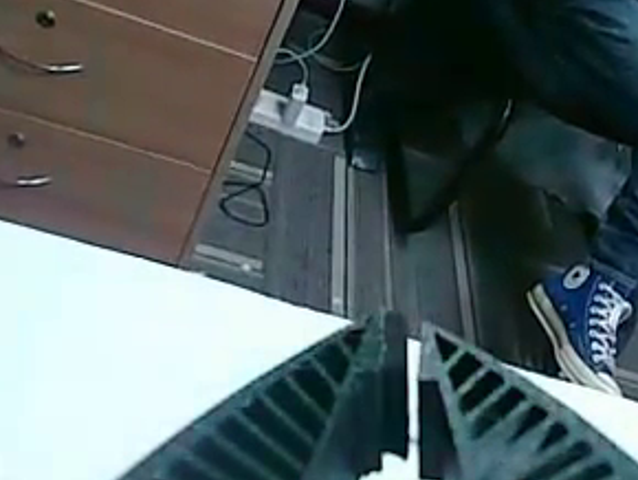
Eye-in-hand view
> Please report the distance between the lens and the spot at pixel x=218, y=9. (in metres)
about 1.224 m
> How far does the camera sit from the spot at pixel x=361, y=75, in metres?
about 2.057 m
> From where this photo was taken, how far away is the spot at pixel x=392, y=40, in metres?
about 2.029 m
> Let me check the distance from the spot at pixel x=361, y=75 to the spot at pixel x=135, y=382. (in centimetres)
about 168.5 cm
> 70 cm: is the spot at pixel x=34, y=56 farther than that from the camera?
yes
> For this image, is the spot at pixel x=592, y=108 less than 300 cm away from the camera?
yes
